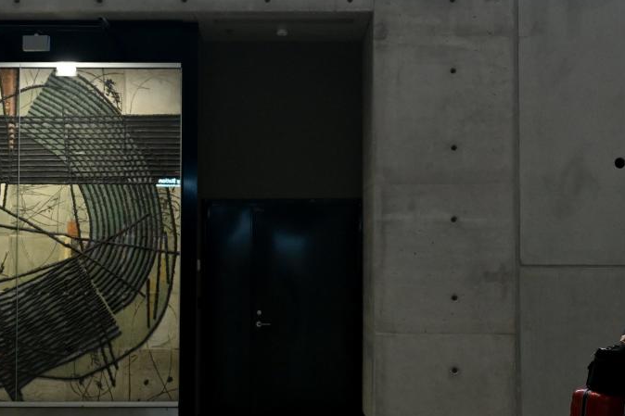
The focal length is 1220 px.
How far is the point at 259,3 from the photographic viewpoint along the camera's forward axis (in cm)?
990

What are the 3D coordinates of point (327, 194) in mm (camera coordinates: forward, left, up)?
(12118, -152, 138)

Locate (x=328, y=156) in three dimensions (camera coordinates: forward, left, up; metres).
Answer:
(12.15, -0.16, 0.52)

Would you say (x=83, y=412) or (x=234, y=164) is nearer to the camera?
(x=83, y=412)

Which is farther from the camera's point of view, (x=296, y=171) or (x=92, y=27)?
(x=296, y=171)

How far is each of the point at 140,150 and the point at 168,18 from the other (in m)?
1.13

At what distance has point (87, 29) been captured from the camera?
1031 centimetres

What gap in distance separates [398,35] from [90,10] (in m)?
2.51

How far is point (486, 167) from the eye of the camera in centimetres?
985

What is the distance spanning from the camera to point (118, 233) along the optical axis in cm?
1028

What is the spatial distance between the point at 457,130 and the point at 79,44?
326 cm

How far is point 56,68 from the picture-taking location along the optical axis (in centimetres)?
1032

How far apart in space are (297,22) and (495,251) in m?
2.57

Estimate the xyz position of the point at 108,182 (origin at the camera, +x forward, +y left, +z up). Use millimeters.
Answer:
(10303, 1709, 219)

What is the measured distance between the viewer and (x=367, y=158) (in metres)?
10.7

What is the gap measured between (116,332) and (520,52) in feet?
13.3

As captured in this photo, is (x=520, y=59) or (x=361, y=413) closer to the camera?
(x=520, y=59)

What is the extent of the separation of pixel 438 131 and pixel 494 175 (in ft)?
1.90

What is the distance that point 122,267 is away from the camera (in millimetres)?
10285

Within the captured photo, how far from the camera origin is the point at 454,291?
9834 millimetres

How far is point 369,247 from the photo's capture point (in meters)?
10.5
